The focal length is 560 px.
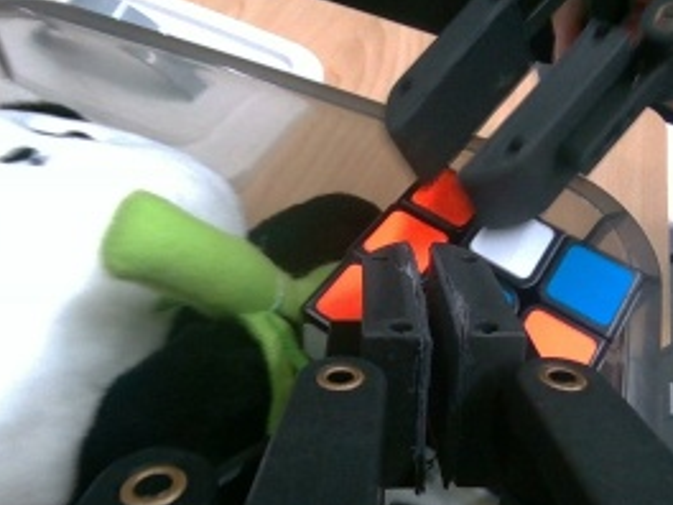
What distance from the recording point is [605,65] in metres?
0.10

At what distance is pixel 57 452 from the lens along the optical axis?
0.391 feet

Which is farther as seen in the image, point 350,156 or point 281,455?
point 350,156

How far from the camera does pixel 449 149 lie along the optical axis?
132 millimetres

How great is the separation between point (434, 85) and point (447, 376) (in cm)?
5.8

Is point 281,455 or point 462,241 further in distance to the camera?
point 462,241

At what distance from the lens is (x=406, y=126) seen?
102 millimetres

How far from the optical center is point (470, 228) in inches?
4.99

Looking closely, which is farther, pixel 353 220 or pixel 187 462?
pixel 353 220

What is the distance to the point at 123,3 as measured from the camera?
43.0cm

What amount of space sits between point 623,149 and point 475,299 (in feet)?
1.18

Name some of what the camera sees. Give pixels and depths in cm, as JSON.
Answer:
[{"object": "cube", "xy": [587, 284], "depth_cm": 10.3}]

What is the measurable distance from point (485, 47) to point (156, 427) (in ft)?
0.36

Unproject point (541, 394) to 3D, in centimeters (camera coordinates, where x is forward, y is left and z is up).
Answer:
(6.7, -2.6, -1.8)

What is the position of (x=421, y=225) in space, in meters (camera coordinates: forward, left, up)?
(0.130, -0.020, 0.006)

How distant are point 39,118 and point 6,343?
77 mm

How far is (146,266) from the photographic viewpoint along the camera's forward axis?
107 millimetres

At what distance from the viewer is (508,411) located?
2.86 inches
